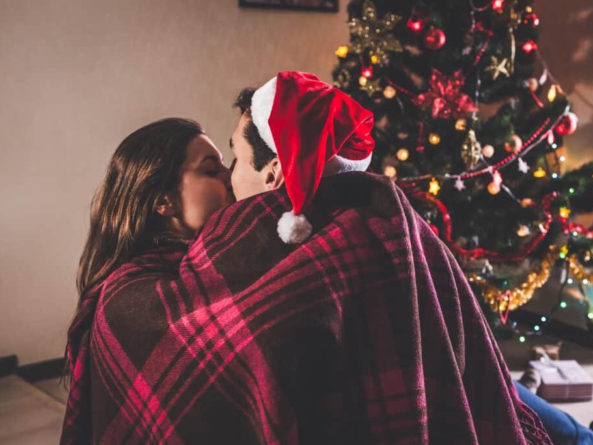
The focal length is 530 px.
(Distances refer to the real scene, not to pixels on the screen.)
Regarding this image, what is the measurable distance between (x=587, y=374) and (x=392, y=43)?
1.81 meters

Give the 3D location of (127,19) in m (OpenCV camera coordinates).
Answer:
(-0.87, -1.04, 2.76)

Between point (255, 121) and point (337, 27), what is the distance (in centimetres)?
262

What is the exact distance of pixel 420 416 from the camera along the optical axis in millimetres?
817

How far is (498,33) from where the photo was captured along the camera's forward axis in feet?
8.35

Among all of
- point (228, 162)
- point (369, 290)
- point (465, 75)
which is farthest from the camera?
point (228, 162)

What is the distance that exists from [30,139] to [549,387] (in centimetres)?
266

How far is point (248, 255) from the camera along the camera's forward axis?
0.90 metres

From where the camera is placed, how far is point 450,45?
2.53 m

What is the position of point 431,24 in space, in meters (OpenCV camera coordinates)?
(0.62, -0.91, 2.43)

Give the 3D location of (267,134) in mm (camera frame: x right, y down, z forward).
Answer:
(-59, -177, 1076)

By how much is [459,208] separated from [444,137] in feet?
1.23

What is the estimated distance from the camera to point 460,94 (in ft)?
8.22

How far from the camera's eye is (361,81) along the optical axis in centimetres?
255

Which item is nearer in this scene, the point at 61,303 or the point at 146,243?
the point at 146,243

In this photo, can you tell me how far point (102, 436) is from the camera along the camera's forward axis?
3.39 feet

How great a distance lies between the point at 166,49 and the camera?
9.47 feet

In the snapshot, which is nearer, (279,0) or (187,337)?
(187,337)

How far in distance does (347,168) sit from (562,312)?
271cm

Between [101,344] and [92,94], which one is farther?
[92,94]

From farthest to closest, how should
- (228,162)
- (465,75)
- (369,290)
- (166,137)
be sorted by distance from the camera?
1. (228,162)
2. (465,75)
3. (166,137)
4. (369,290)

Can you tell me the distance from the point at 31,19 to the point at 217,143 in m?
1.10

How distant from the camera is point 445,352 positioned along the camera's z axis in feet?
2.84
